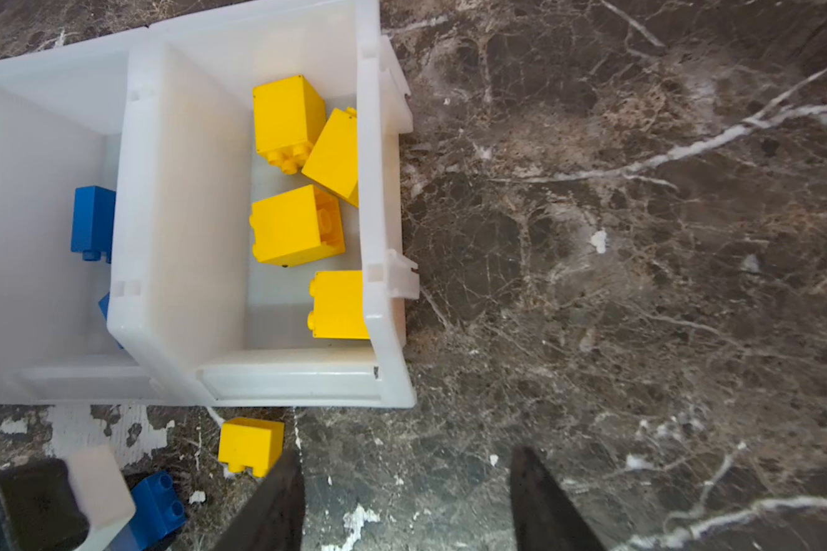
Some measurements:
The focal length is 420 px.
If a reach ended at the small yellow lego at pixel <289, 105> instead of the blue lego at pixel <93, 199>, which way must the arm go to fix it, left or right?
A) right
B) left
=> B
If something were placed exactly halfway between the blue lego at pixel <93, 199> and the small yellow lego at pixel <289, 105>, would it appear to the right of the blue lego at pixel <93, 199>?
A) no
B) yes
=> B
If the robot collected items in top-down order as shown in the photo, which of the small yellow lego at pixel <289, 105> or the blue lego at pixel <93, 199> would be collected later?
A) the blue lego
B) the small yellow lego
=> A
